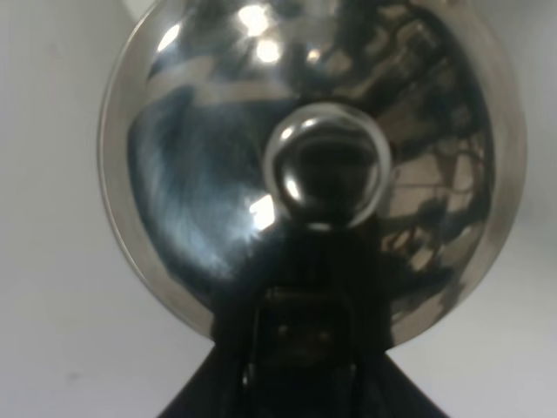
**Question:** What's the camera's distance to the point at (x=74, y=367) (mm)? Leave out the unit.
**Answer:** 282

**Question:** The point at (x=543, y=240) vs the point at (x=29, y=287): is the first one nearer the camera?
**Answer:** Yes

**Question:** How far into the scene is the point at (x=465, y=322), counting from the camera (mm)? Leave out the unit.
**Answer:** 249

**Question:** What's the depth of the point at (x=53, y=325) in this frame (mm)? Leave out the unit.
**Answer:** 285

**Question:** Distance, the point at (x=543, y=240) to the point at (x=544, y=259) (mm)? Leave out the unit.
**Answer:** 8

